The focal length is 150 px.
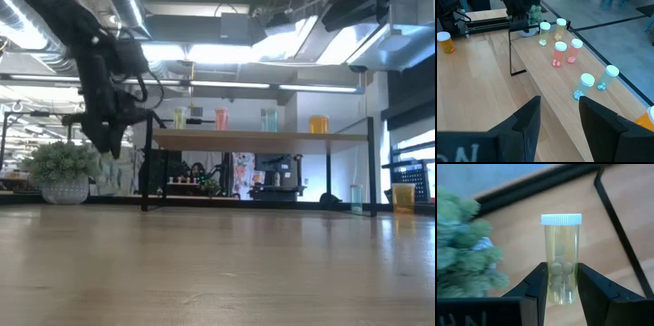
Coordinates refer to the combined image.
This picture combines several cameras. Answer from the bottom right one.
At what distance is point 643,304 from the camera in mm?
38

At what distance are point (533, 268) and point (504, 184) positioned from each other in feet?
0.408

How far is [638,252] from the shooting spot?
19.5cm

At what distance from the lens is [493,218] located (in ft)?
0.683

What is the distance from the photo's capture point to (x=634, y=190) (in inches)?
8.10

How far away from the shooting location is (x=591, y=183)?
0.690ft

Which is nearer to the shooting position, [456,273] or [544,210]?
[456,273]

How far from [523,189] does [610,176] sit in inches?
5.03

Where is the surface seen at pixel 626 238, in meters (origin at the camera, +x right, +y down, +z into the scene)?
(0.112, -0.010, 0.200)

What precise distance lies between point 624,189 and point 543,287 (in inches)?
7.88

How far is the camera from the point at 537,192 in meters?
0.210

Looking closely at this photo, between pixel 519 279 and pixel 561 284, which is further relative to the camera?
pixel 519 279

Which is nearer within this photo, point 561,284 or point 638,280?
point 561,284

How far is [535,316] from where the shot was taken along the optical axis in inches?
2.29

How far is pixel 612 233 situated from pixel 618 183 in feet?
0.242

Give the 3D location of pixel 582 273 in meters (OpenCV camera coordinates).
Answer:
(0.022, 0.017, 0.088)

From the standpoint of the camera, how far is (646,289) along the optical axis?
0.189 metres
